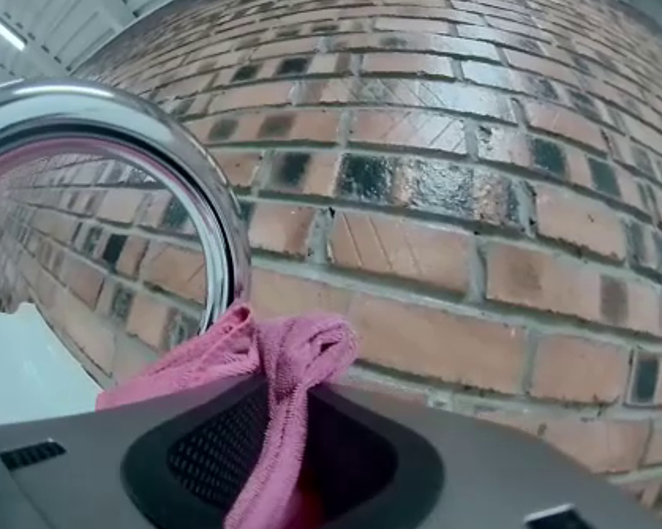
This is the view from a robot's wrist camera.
Is point x=504, y=209 more distant from the camera than 310 mm? -> No.
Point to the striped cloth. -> There isn't a striped cloth in this view.
Is it more than 240 mm from the camera to the cloth at pixel x=285, y=370? -> No.
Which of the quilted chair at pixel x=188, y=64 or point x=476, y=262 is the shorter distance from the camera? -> I can't spot any quilted chair.
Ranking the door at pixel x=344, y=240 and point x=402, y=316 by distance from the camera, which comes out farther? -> I can't spot any door.
